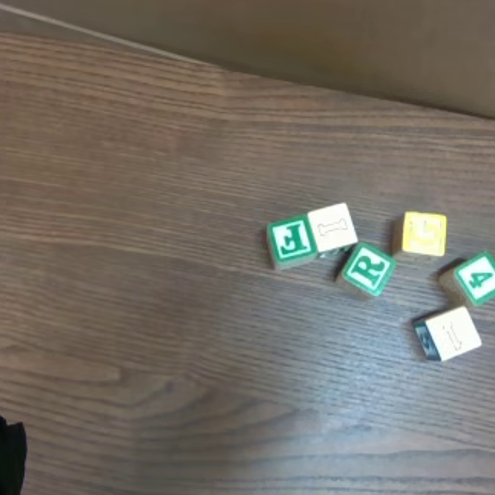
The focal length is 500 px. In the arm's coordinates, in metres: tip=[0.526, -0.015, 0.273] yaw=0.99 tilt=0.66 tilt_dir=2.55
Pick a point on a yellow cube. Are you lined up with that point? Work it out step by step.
Yellow cube: at (420, 227)
Where the gripper would land if lowered vertically: (247, 388)
Offset right in the image ≈ 0.123 m
Offset up in the image ≈ 0.113 m
Image right, in the arm's axes = (cos(yaw), sin(yaw)) = (cos(0.99), sin(0.99)) = (0.549, 0.836)
Image up, in the arm's axes = (-sin(yaw), cos(yaw)) = (-0.836, 0.549)
Move = offset right × image right + offset up × image up = 0.123 × (0.549, 0.836) + 0.113 × (-0.836, 0.549) = (-0.027, 0.165) m
New position = tip + move = (0.526, -0.015) + (-0.027, 0.165) = (0.499, 0.150) m
Distance to move = √((-0.027)² + 0.165²) = 0.167 m
Lined up (within 0.02 m)? 0.167 ≥ 0.02, so no
